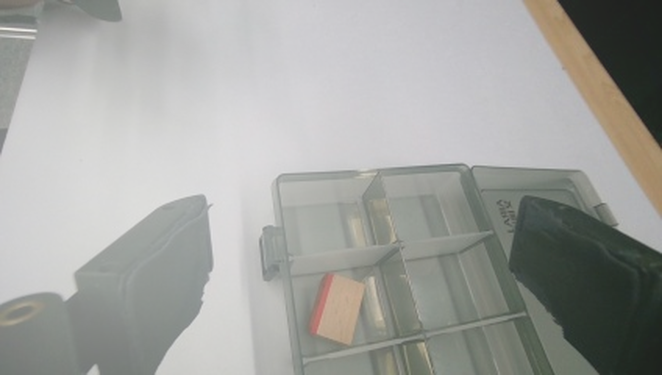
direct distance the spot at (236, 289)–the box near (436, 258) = 0.134 meters
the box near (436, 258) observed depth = 0.236 meters
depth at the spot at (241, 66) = 0.279 meters
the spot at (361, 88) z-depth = 0.298 meters
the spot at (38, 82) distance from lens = 0.234 meters
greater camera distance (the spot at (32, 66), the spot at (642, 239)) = The spot at (642, 239)
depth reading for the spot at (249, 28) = 0.301 meters
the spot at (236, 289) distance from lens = 0.201 meters
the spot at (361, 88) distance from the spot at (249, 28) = 0.113 meters
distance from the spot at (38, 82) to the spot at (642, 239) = 0.489 meters
